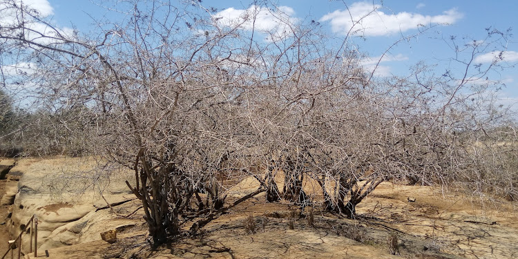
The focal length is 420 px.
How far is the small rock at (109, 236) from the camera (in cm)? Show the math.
Edges: (100, 235), (116, 235)
Real size ≈ 28.9 cm
Size in pixels = 116 − 100 = 16 px
Depth = focal length × real size ÷ size in pixels = 420 × 28.9 ÷ 16 = 758.6 cm
